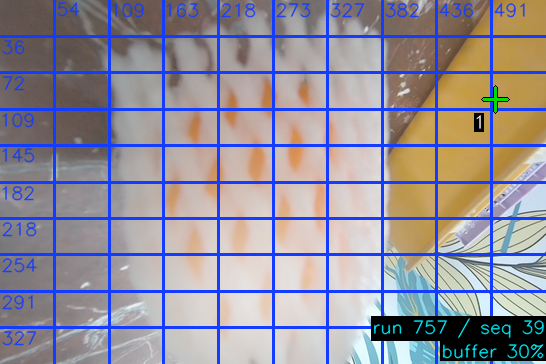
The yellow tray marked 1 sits fifteen centimetres from the gripper's fingertips.
